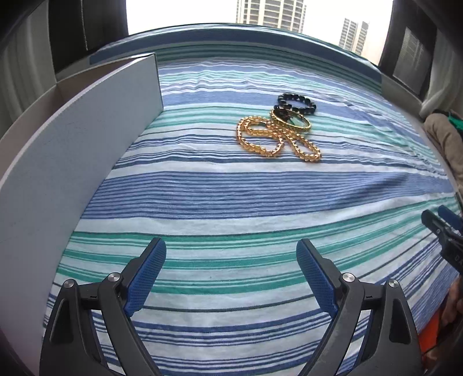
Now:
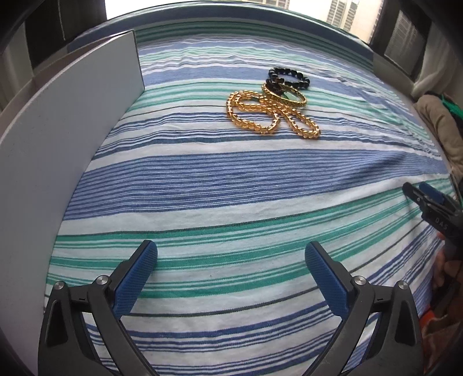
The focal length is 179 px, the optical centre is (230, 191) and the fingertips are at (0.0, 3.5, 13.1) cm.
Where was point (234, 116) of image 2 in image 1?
[242, 139]
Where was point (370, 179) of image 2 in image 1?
[368, 199]
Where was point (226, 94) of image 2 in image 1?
[237, 119]
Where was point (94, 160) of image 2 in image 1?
[115, 169]
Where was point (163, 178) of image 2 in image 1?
[176, 190]
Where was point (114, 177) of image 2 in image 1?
[132, 186]
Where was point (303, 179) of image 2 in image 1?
[301, 198]
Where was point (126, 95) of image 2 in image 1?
[146, 113]
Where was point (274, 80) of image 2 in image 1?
[281, 106]
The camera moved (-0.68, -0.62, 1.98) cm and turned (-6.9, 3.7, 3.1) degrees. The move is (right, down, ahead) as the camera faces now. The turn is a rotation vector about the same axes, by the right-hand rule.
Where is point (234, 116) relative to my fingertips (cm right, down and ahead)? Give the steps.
Match in image 1: (242, 139)
Lens distortion: small
Corrected for the turn = (242, 139) rotated by (6.9, -3.7, -3.1) degrees = (227, 114)
Shift in x = 227 - 234 = -7 px, too small to triangulate
Depth by eye: about 18.3 cm
Right of the camera: about 0.5 cm
Down from the camera: about -8.2 cm
From the fingertips = (right, down, depth) - fingertips = (0.5, -8.2, 18.3) - (0.0, 3.5, 13.1) = (0.5, -11.7, 5.2) cm
Would closing now pinch that exact spot? no
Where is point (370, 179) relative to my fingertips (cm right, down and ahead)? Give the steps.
Match in image 1: (368, 199)
Lens distortion: too large to triangulate
Depth by eye: about 16.3 cm
Right of the camera: about 16.6 cm
Down from the camera: about -1.4 cm
From the fingertips = (right, down, depth) - fingertips = (16.6, -1.4, 16.3) - (0.0, 3.5, 13.1) = (16.6, -4.9, 3.2) cm
Would closing now pinch that exact spot? no
